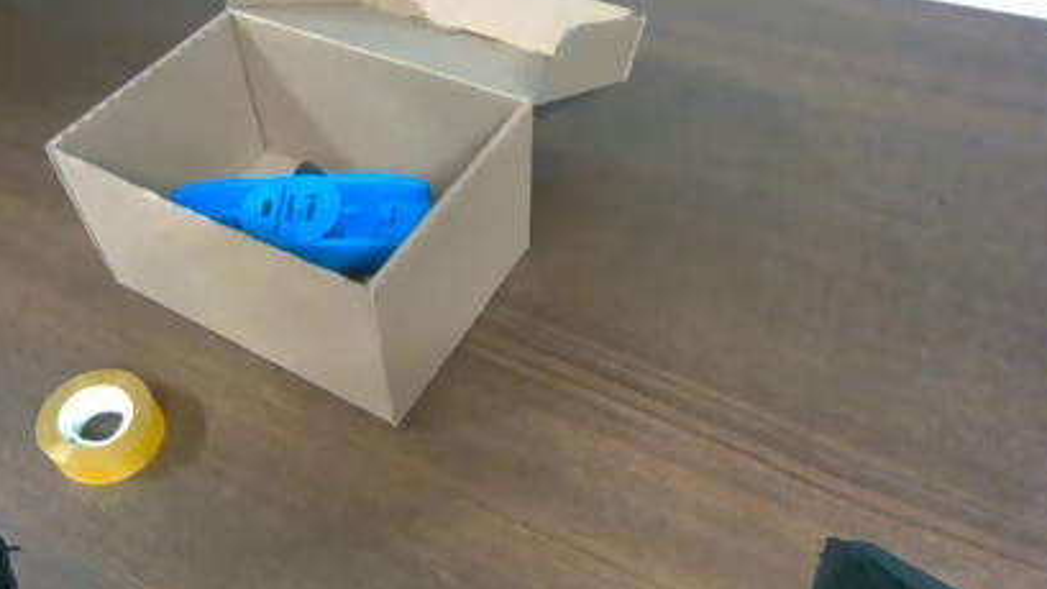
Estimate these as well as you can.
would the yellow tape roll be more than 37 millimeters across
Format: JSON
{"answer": true}
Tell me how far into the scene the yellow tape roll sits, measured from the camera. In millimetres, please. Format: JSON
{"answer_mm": 403}
